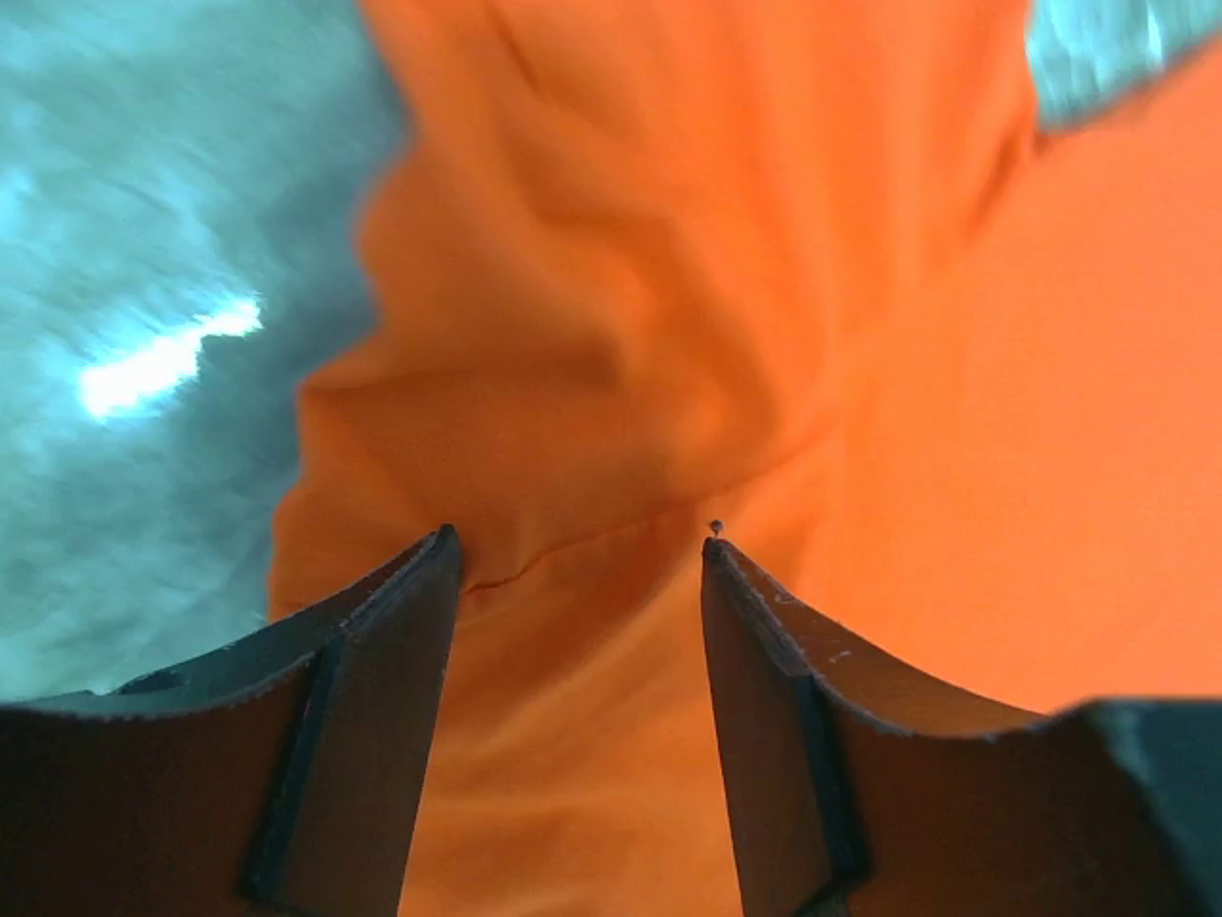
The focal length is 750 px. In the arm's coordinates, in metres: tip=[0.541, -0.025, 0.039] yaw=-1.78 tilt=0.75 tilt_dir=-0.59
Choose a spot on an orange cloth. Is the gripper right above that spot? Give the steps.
Orange cloth: at (757, 266)
Spot straight below the gripper: (553, 525)
Error right in the image ≈ 0.046 m
Error up in the image ≈ 0.058 m
Image right, in the arm's axes = (cos(yaw), sin(yaw)) = (cos(-1.78), sin(-1.78)) = (-0.208, -0.978)
Image up, in the arm's axes = (-sin(yaw), cos(yaw)) = (0.978, -0.208)
Move = error right × image right + error up × image up = 0.046 × (-0.208, -0.978) + 0.058 × (0.978, -0.208) = (0.047, -0.057) m
Target = tip + move = (0.541, -0.025) + (0.047, -0.057) = (0.588, -0.082) m
Distance to move = √(0.047² + (-0.057)²) = 0.074 m
Lined up (within 0.02 m)? 0.074 ≥ 0.02, so no
